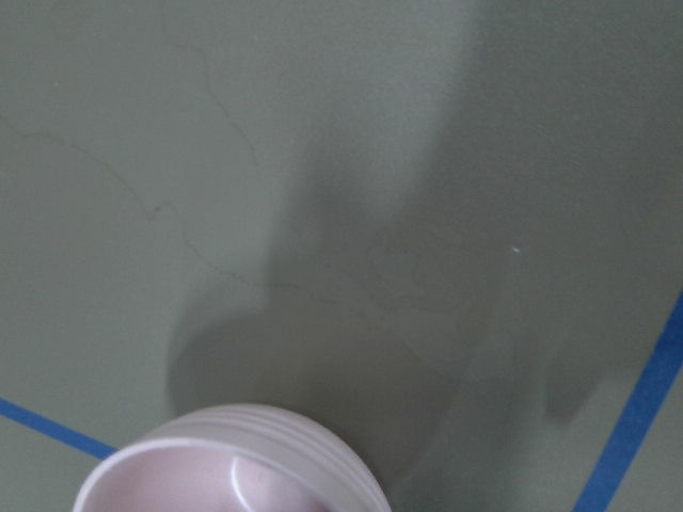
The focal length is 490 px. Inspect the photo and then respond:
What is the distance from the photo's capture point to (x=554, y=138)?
15.6 cm

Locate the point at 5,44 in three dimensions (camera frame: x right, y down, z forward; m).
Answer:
(-0.135, -0.085, 0.197)

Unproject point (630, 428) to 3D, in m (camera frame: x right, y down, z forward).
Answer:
(0.102, 0.062, 0.174)

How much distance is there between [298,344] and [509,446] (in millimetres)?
90

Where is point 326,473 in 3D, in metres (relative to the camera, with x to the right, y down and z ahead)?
(-0.005, 0.070, 0.158)

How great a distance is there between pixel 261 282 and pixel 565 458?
0.435 ft

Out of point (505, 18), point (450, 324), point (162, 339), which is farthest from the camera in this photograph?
point (162, 339)

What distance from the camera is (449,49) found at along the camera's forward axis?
157 mm

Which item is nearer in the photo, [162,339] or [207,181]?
[207,181]

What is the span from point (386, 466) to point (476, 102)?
0.15 metres

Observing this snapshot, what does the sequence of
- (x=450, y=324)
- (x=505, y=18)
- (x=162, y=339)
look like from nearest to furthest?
(x=505, y=18)
(x=450, y=324)
(x=162, y=339)

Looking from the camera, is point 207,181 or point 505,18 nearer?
point 505,18

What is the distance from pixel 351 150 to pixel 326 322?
6.7cm

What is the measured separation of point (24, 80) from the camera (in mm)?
199

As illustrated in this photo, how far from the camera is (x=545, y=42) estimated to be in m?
0.15

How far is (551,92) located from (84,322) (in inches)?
8.39

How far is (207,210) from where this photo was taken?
0.636 feet

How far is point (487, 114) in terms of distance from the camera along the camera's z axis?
15.9 centimetres

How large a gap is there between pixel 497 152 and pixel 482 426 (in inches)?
4.05

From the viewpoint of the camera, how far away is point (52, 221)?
21.4cm

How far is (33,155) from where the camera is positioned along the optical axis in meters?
0.21

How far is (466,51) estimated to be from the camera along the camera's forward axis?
156 millimetres

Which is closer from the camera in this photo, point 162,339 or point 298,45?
point 298,45
